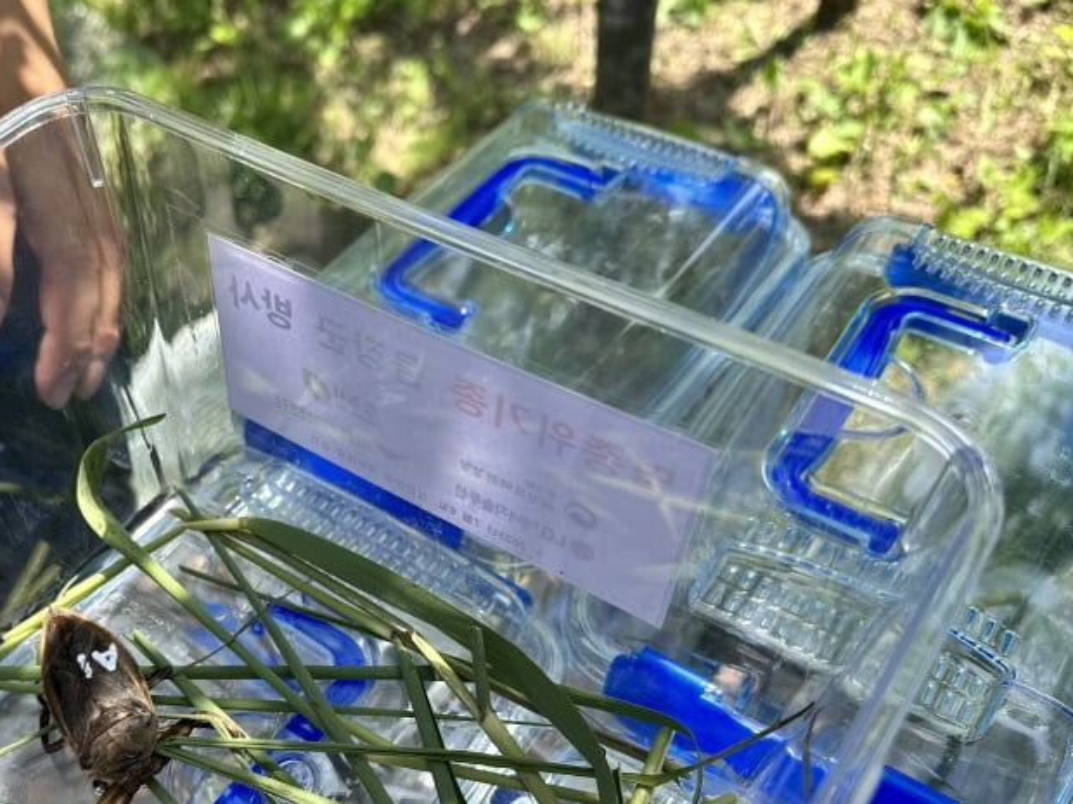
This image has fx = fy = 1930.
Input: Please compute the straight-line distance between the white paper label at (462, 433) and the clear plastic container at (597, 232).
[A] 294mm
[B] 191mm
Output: B
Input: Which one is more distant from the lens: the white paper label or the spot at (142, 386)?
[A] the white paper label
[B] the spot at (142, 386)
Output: B
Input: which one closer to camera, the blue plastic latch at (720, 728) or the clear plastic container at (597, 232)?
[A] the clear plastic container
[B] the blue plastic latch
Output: B
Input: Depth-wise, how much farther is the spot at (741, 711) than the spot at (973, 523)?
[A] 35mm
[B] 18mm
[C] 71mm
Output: C
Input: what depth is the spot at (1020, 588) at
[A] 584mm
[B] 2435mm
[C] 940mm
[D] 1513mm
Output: A
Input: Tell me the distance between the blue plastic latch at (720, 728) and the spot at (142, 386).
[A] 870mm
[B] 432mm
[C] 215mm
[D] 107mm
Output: C
